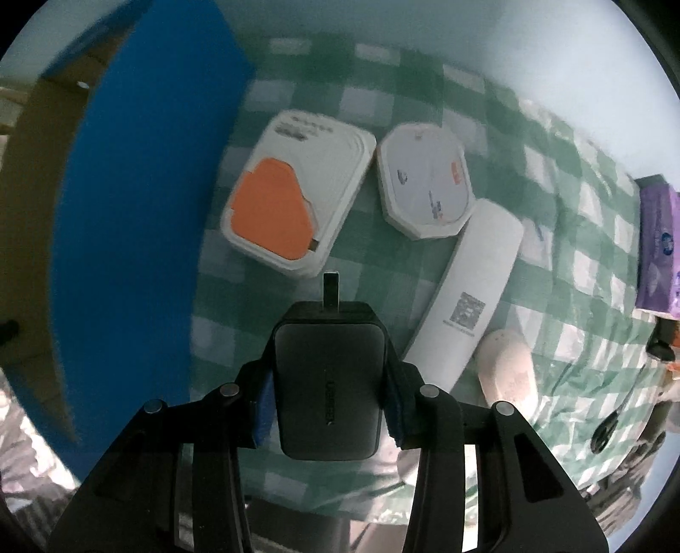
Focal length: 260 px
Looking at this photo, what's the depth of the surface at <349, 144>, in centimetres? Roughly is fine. Close to 12 centimetres.
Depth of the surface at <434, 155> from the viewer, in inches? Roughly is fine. The depth is 5 inches.
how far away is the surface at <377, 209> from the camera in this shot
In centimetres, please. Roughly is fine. 15 centimetres from the camera.
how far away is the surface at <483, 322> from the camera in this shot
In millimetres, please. I'd estimate 136 millimetres.
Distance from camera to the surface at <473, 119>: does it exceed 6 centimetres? Yes.
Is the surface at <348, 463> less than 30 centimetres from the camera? Yes.
